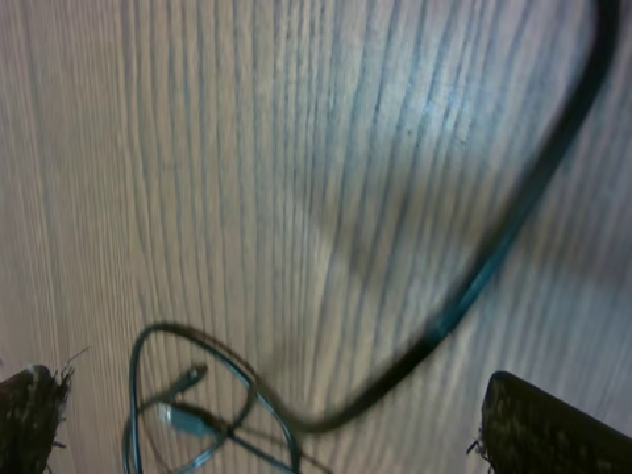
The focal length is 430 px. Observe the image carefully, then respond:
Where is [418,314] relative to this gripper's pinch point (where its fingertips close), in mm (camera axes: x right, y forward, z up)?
(52, 95, 1)

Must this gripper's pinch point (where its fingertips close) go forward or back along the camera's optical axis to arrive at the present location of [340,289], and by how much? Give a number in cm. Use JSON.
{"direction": "forward", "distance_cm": 10.8}

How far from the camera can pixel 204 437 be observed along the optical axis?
272 millimetres

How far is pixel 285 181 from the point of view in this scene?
19.9 centimetres

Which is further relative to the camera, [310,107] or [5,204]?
[5,204]

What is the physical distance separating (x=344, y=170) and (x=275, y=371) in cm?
11.7

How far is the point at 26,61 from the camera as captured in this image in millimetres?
250

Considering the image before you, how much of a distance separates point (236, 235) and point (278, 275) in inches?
1.21

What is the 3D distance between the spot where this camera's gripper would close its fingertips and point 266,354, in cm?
14.1

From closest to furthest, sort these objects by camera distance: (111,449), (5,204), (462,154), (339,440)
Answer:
(462,154)
(339,440)
(5,204)
(111,449)

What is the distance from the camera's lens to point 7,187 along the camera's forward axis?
293 mm

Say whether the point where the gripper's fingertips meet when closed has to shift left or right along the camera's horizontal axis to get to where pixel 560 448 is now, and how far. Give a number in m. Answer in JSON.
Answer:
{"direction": "right", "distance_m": 0.050}

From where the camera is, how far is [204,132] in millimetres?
210

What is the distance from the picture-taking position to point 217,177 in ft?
0.70

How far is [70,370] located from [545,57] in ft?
1.18

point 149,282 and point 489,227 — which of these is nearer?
point 489,227

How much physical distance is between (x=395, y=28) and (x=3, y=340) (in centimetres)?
40.2

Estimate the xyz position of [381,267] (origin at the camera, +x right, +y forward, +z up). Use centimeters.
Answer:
(2.8, 19.1, -1.4)

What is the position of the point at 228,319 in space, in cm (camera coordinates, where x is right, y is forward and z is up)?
(-4.9, 23.6, -4.6)

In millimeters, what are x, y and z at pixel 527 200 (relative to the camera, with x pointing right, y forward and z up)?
(76, 161, 13)

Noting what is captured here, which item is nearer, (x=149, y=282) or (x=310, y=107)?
(x=310, y=107)

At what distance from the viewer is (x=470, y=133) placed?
163 millimetres

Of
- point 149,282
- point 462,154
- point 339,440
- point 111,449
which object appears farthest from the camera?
point 111,449

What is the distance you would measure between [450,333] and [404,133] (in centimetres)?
8.6

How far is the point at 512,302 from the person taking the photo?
17.3 centimetres

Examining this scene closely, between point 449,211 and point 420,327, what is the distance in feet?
0.17

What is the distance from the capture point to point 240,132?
20.2 cm
